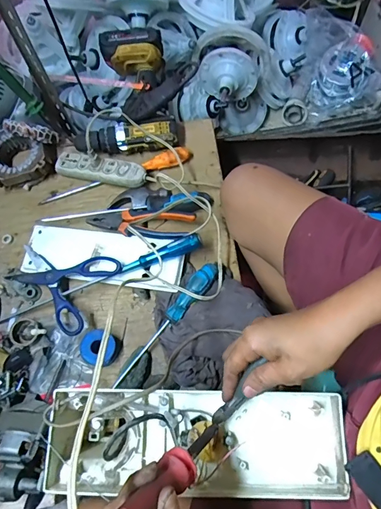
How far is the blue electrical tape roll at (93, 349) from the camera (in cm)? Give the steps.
Opposite edges: (79, 347), (122, 347)
Actual size parallel to the image plane ≈ 6.7 cm
Apparent size = 122 − 79 = 43 px
Focal length ≈ 380 px
Depth = focal length × actual size ÷ apparent size = 380 × 6.7 ÷ 43 = 59.2 cm
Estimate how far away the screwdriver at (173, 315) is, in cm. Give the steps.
Opposite edges: (217, 265), (113, 385)
Actual size parallel to the image plane ≈ 25.0 cm
Apparent size = √((217 − 113)² + (385 − 265)²) = 159 px
Depth = focal length × actual size ÷ apparent size = 380 × 25.0 ÷ 159 = 59.7 cm
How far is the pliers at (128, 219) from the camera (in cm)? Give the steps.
Opposite edges: (95, 215), (193, 221)
Actual size parallel to the image plane ≈ 16.9 cm
Apparent size = √((193 − 95)² + (221 − 215)²) = 98 px
Depth = focal length × actual size ÷ apparent size = 380 × 16.9 ÷ 98 = 65.5 cm
